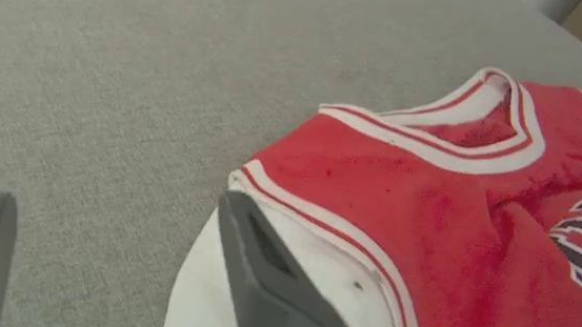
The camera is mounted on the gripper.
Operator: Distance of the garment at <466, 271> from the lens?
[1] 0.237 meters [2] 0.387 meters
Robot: [1] 0.237 meters
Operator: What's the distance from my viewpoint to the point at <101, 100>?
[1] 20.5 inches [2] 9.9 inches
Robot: [2] 9.9 inches
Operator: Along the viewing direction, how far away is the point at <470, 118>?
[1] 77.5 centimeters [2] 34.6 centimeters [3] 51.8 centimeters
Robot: [2] 34.6 centimeters
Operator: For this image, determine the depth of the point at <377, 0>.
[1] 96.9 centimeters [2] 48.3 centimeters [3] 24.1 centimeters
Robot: [2] 48.3 centimeters
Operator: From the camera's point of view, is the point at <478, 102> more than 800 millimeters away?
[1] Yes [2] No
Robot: [2] No
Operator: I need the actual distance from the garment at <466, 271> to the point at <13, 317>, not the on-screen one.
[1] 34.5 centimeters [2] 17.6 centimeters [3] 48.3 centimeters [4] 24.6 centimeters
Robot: [2] 17.6 centimeters
